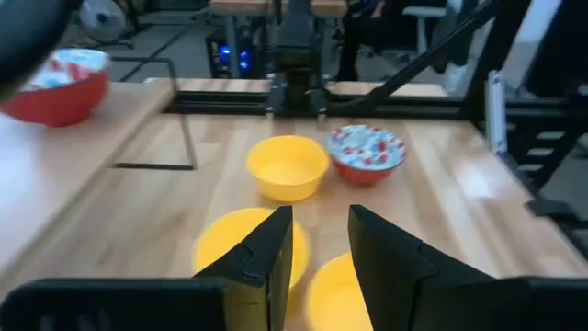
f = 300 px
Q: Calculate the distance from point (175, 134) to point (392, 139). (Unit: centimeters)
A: Approximately 39.9 centimeters
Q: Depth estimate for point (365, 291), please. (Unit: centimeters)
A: Approximately 8.9 centimeters
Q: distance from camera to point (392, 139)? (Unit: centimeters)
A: Approximately 46.9 centimeters
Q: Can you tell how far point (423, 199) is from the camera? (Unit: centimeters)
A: Approximately 43.5 centimeters
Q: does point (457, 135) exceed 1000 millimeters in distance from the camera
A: No
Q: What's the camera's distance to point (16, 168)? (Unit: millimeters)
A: Approximately 254 millimeters
